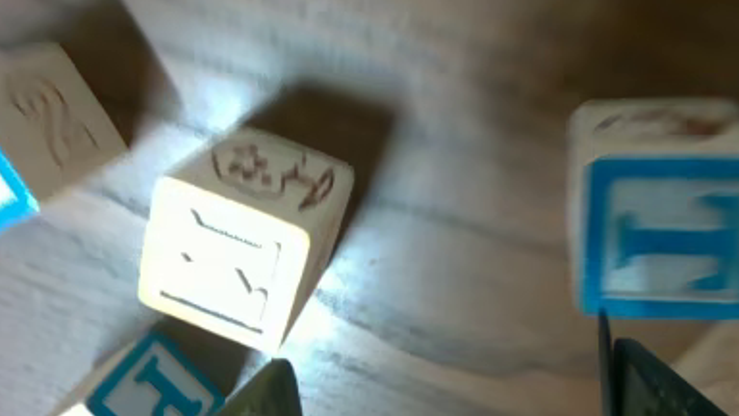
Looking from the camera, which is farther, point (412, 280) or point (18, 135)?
point (412, 280)

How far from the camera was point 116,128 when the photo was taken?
0.493 feet

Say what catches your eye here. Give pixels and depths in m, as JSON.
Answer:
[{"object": "pale cube", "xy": [251, 243], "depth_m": 0.118}]

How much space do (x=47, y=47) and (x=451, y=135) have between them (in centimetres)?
9.0

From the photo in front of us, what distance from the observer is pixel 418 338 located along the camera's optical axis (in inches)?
6.15

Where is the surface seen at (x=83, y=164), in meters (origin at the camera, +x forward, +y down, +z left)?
(0.139, -0.009, 0.060)

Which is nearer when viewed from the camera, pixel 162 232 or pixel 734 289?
pixel 734 289

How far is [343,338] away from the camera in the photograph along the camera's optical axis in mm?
162

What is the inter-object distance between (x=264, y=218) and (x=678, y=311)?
7.4cm

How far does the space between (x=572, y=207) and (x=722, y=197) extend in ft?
0.132

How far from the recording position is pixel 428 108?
0.130 meters

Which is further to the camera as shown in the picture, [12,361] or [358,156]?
[12,361]

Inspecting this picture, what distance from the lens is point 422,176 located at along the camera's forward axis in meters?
0.137

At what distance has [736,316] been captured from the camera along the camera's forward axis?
10.1cm

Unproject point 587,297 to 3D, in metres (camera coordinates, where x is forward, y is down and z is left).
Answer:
(0.107, 0.016, -0.038)

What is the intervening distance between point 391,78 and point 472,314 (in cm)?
6.0

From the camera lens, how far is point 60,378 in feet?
0.632

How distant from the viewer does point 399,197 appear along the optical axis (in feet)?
0.461
